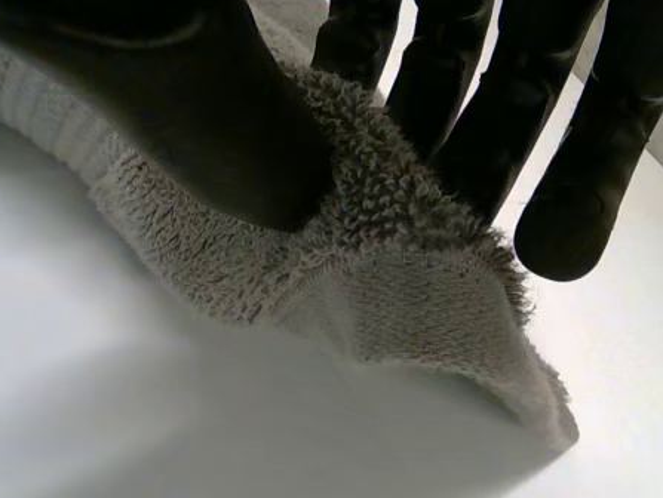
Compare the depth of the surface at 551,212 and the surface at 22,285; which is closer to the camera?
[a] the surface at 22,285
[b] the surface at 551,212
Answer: [b] the surface at 551,212
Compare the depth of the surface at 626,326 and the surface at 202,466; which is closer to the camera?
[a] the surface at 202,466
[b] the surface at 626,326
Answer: [a] the surface at 202,466
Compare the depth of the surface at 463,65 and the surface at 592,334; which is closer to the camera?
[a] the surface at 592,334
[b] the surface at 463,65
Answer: [b] the surface at 463,65
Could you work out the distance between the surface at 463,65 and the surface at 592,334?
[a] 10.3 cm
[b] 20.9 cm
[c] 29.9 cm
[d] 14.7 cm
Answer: [b] 20.9 cm
